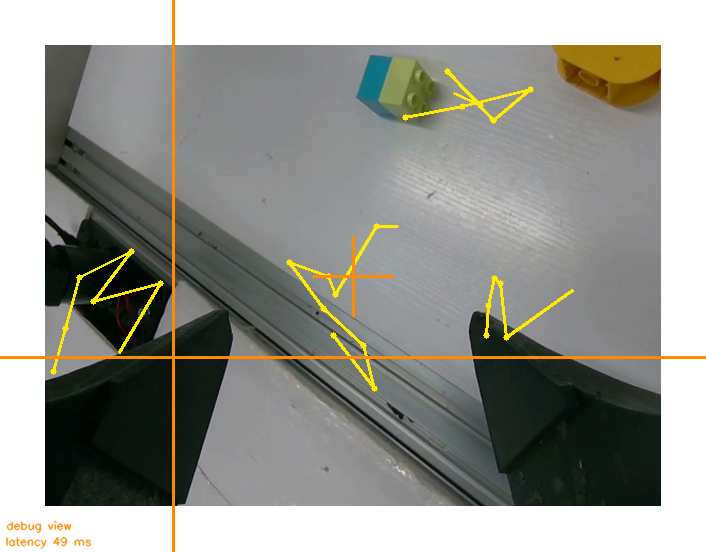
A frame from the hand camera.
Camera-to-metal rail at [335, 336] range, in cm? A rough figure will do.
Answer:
33
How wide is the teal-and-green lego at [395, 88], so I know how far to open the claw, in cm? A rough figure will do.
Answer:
5
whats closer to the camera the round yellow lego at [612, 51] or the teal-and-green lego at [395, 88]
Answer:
round yellow lego
